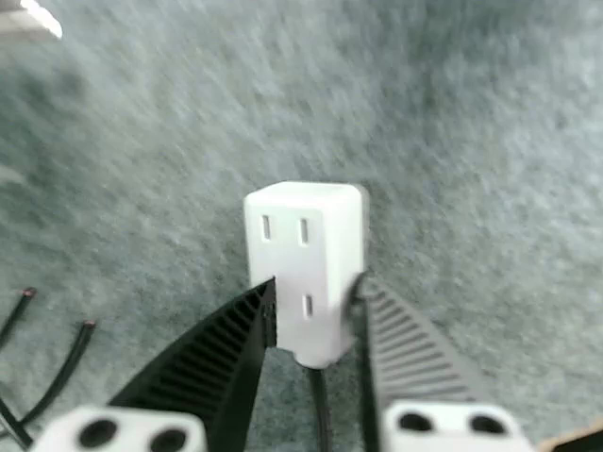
Along the camera's viewing axis, the grey mat located at (472, 142) is 11 cm out.
The straight-line distance between the grey mat located at (472, 142) and the outlet socket located at (304, 245) is 5 cm.
The estimated depth of pixel (427, 324) from the camera is 10 cm.
The front-to-back separation from pixel (183, 92) back to pixel (39, 421) is 6 cm.
Relative to the camera, the outlet socket located at (304, 245) sits at a depth of 12 cm.
The camera's distance to pixel (260, 165) comes out to 13 cm.
The image puts pixel (170, 303) at a depth of 15 cm.
From the lens, pixel (585, 281) is about 12 cm away.
